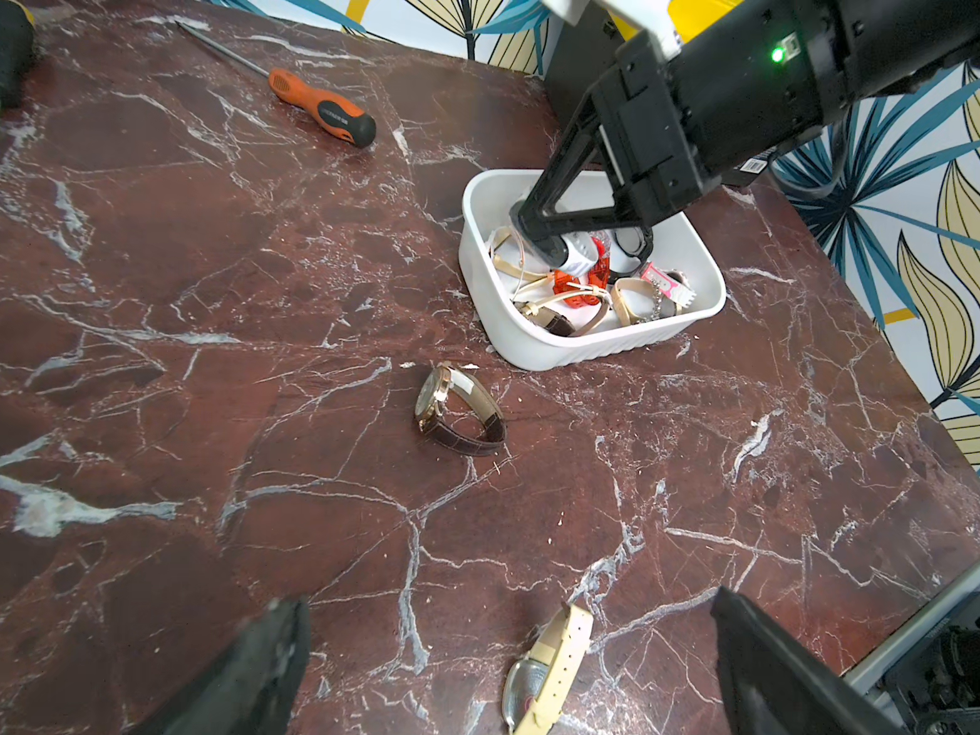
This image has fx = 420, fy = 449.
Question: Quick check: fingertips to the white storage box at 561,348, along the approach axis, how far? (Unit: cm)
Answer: Roughly 22.5cm ahead of the tips.

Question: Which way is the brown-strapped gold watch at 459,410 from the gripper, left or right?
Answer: Left, no doubt.

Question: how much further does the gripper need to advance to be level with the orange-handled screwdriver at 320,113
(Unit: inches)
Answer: Roughly 14.7in ahead of the tips.

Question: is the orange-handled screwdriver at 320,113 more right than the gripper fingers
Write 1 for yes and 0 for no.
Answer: 0

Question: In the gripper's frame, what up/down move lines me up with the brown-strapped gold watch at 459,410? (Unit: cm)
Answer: You'd move 7.9cm down.

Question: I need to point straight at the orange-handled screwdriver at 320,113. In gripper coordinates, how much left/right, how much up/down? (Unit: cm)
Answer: Shift 17.0cm to the left and 11.3cm up.

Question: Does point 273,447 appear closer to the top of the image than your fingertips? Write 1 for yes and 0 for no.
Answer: 1.

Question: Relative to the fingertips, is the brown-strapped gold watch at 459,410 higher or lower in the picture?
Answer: The brown-strapped gold watch at 459,410 is higher in the picture.

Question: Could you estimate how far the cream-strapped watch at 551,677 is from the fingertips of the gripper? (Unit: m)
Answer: Something like 0.169m.

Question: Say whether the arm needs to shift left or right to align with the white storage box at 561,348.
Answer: My answer: right.

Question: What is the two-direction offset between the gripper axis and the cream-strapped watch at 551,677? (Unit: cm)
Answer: The gripper should go 2.2cm to the right and 15.2cm down.

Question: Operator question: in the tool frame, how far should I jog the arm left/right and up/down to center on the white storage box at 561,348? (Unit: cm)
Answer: To center the white storage box at 561,348 on the tool axis, the gripper moves 3.8cm to the right and 3.8cm down.

